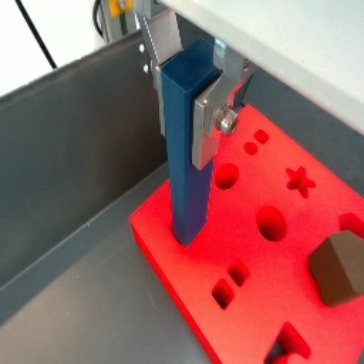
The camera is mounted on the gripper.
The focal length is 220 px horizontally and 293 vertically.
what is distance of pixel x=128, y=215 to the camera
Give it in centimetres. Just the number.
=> 31.8
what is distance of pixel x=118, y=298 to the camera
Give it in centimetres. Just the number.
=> 26.9
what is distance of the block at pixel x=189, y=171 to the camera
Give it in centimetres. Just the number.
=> 15.7
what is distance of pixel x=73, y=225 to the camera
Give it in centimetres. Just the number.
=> 30.1
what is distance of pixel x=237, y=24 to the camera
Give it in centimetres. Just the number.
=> 7.4
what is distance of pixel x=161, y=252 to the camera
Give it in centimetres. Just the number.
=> 24.3
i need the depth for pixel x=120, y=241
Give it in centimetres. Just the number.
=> 30.1
